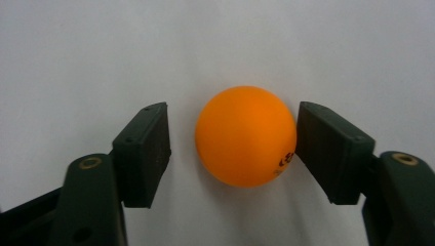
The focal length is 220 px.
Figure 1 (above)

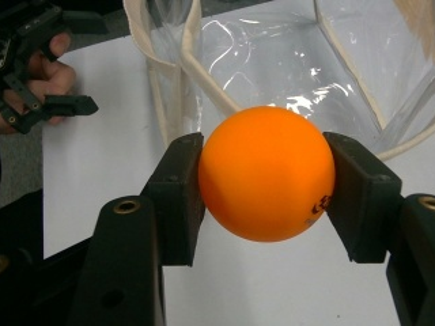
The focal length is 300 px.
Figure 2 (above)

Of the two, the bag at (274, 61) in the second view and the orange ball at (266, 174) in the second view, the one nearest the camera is the orange ball.
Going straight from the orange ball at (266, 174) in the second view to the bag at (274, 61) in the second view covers 328 millimeters.
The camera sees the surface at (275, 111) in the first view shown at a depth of 78 millimeters.
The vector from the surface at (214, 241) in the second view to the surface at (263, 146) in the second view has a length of 243 millimeters.
